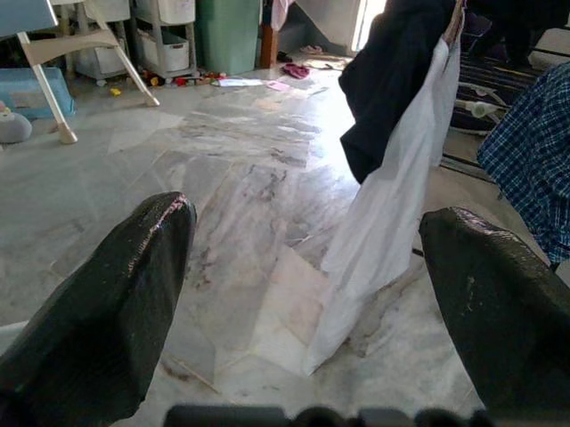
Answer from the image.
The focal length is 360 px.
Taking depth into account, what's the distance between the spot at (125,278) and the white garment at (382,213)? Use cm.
49.6 centimetres
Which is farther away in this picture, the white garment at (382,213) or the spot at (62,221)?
The spot at (62,221)
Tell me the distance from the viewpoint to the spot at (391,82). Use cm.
47.7 centimetres
